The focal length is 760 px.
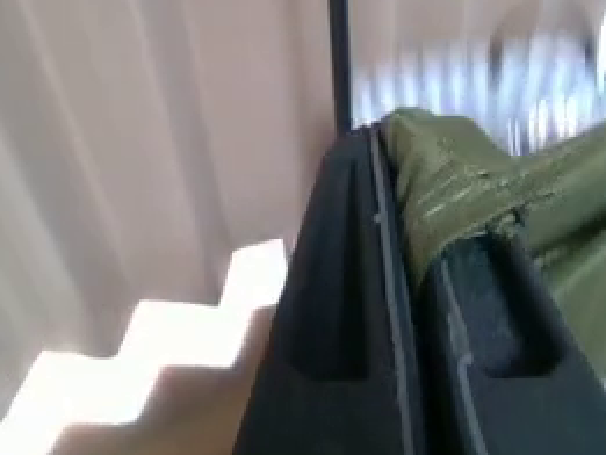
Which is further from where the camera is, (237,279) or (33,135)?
(237,279)

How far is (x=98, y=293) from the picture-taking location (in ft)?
3.735

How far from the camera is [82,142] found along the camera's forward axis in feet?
3.178

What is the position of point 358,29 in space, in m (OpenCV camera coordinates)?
(0.081, -0.297, 1.117)

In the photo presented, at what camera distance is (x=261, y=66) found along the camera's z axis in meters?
1.059

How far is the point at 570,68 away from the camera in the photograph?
41.13 inches

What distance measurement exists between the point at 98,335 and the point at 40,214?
0.274 metres

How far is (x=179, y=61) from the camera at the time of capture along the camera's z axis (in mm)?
971

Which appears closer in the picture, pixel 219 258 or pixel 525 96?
pixel 525 96

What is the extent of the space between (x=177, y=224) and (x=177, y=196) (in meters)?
0.053

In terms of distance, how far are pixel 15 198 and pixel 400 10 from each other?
612 mm

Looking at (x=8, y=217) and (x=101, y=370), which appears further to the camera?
(x=101, y=370)

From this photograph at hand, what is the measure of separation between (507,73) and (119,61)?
0.522 meters

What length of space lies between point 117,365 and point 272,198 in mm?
363

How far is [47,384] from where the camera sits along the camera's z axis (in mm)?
1202

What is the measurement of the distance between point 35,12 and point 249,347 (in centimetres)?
64.4

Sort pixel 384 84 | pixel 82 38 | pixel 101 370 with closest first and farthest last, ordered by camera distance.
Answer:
pixel 82 38 → pixel 384 84 → pixel 101 370

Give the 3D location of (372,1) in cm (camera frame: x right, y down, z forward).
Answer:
(10.0, -33.4, 109.9)

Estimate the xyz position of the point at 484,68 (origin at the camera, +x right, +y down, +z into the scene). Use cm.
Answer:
(25.0, -22.3, 104.1)

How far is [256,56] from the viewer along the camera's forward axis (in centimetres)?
104.1

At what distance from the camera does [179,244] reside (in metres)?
1.173

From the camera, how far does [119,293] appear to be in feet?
3.858

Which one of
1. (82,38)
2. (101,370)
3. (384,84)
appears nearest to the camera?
(82,38)
